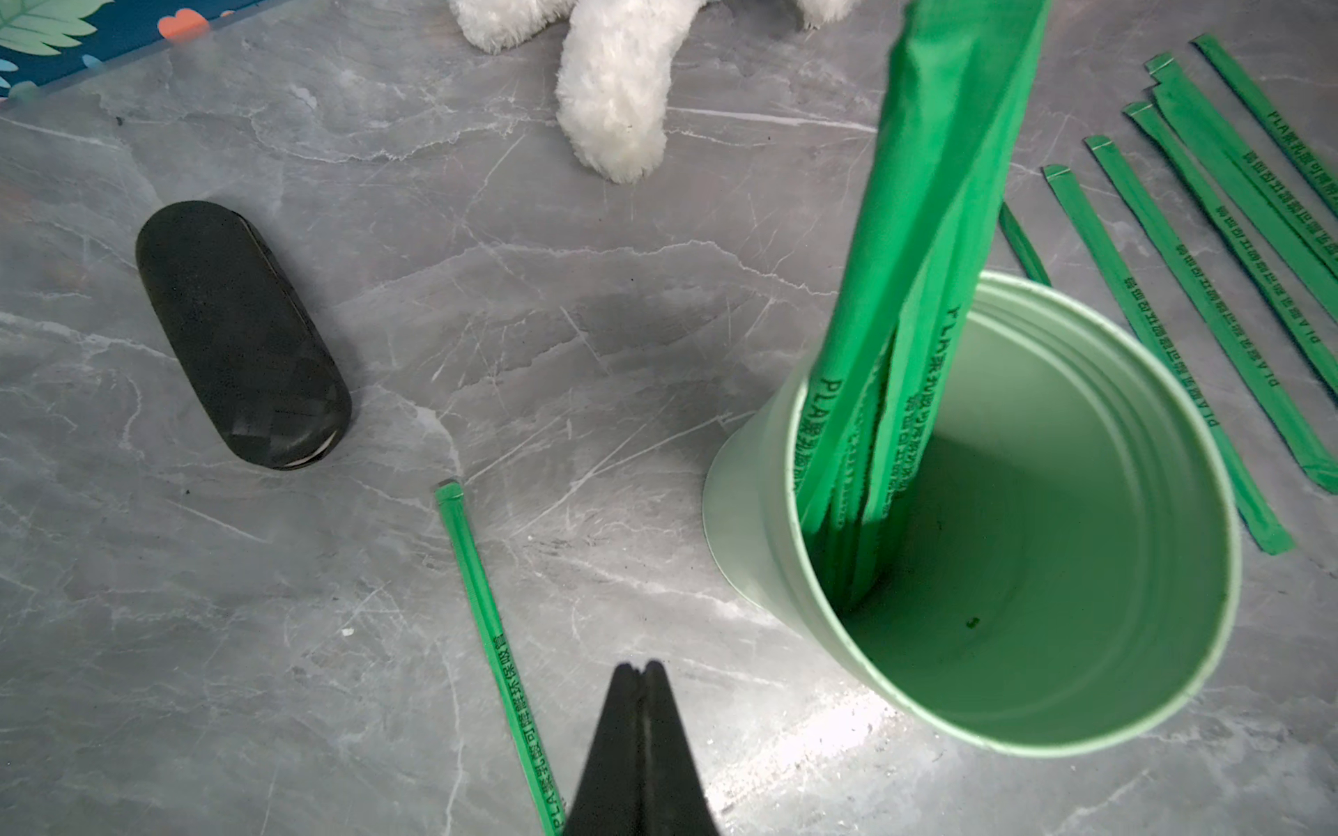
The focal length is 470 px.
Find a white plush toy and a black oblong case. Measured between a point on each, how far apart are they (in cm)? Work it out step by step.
White plush toy: at (624, 36), depth ≈ 24.4 cm
Black oblong case: at (258, 364), depth ≈ 24.0 cm
Gap across the image ≈ 24.7 cm
Depth gap = 24.4 - 24.0 = 0.4 cm
Distance = √(gap across the image² + depth gap²) = √(24.7² + 0.4²) = 24.7 cm
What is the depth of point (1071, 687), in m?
0.116
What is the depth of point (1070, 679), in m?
0.118
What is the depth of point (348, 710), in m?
0.240
